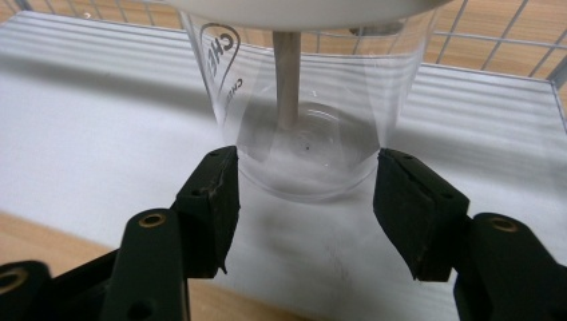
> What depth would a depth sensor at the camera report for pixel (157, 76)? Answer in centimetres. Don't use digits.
eighteen centimetres
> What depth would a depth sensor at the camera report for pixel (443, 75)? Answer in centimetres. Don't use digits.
seventeen centimetres
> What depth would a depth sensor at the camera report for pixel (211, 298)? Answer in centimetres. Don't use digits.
eleven centimetres
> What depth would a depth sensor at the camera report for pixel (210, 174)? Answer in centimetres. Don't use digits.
eight centimetres
